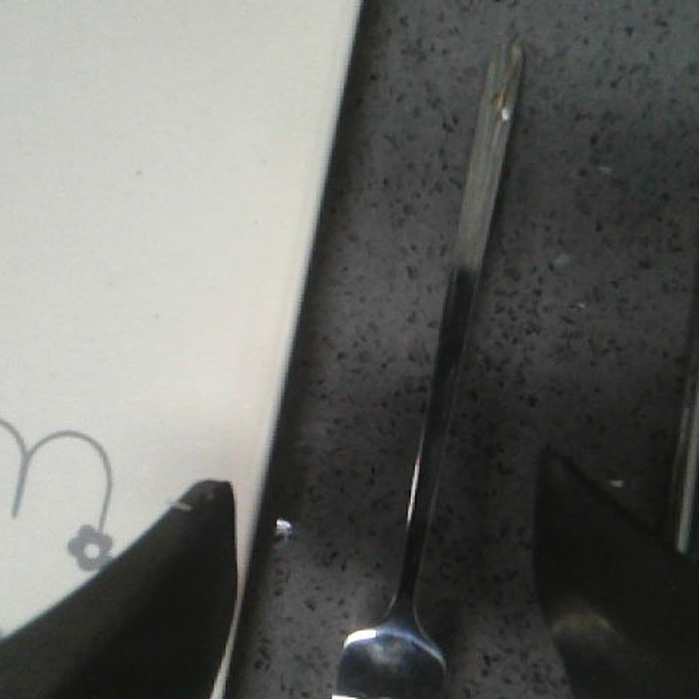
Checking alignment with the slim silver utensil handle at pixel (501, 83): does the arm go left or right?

right

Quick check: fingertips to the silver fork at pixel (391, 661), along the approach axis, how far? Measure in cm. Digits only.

3.7

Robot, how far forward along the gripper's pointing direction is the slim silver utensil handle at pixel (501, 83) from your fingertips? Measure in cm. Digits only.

9.1

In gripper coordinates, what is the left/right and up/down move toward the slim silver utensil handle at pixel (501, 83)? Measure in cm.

right: 2.8, up: 6.6

